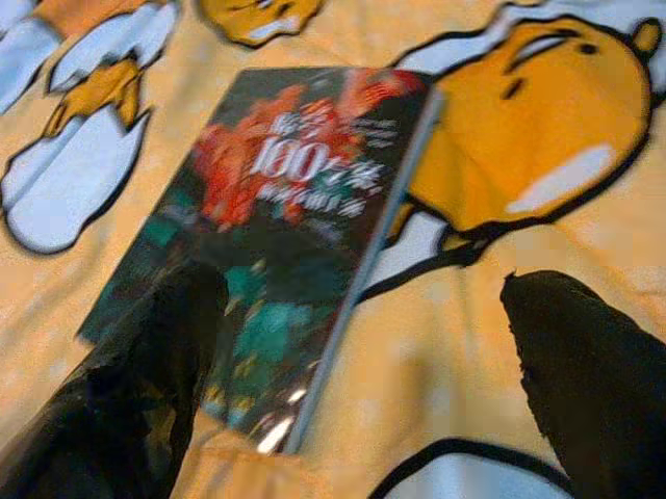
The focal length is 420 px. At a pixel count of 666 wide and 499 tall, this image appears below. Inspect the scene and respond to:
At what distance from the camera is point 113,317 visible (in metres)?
0.214

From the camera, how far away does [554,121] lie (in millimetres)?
200

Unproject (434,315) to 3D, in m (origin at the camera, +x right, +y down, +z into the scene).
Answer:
(0.043, 0.028, 0.175)

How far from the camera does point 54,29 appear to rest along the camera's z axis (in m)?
0.383

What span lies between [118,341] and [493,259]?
0.153 m

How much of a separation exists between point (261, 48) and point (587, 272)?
0.793ft

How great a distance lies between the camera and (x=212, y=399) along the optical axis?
183mm

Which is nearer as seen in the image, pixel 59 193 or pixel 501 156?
pixel 501 156

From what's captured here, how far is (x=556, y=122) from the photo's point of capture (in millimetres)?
200

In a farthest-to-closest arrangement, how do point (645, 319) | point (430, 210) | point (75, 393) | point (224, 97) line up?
point (224, 97) → point (430, 210) → point (645, 319) → point (75, 393)

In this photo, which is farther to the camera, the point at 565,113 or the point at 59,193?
the point at 59,193

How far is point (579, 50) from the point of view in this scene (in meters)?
0.215

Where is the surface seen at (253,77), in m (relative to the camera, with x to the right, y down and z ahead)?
(-0.050, -0.109, 0.271)

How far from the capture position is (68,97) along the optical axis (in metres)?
0.326

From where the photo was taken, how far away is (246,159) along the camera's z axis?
0.237 meters

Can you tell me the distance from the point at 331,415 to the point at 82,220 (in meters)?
0.194

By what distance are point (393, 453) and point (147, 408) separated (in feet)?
0.398

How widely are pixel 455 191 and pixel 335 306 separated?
0.078m

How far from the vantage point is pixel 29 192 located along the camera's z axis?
0.285 meters

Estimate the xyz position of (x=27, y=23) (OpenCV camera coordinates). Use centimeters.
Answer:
(-28.3, -21.0, 39.8)

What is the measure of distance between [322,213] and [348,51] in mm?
122

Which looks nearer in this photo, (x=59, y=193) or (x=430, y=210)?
(x=430, y=210)

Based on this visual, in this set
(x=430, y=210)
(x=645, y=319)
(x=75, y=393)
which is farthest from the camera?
(x=430, y=210)
